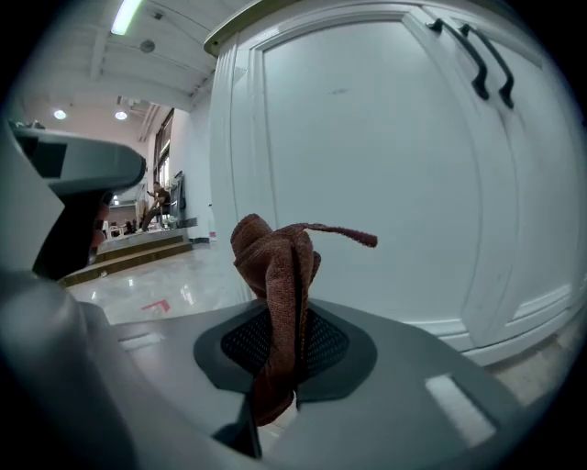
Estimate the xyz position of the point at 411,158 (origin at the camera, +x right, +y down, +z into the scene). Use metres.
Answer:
(0.090, -0.054, 0.079)

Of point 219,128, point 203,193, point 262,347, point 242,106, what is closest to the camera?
point 262,347

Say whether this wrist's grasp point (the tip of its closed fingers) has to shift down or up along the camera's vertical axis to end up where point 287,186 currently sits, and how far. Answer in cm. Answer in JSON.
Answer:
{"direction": "up", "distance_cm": 9.3}

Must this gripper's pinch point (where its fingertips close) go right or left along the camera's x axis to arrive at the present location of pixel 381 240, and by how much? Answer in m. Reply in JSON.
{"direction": "right", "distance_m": 0.077}

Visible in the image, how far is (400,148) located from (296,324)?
0.479ft

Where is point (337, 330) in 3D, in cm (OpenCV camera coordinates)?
(2.2, 5.0, 5.9)

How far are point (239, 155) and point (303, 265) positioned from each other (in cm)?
14.0

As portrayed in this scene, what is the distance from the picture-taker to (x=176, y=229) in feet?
6.624

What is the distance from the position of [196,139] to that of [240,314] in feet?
9.644

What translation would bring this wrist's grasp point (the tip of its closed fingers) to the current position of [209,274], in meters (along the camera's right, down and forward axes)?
(-0.586, 0.262, 0.776)

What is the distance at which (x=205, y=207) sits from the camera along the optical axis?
1.933 meters

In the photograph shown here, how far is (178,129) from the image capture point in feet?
7.390

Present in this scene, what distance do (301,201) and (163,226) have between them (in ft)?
11.570

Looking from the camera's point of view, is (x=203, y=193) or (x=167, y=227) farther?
(x=167, y=227)

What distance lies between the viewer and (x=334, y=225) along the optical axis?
0.371 ft

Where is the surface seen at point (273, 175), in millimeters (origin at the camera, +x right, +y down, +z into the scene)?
(-18, -53, 131)

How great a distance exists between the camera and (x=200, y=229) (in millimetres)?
2126

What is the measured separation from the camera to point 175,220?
2.159 metres

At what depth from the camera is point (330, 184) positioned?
4.32 inches

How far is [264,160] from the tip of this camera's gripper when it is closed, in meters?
0.128

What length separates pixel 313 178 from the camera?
11.5 centimetres

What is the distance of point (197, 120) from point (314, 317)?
10.502 feet

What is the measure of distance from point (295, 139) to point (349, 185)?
0.066 meters

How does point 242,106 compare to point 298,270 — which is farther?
point 242,106

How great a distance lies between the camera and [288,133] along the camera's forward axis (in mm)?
118

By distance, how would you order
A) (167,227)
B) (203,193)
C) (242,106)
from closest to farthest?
(242,106), (203,193), (167,227)

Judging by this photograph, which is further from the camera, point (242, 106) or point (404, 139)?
point (242, 106)
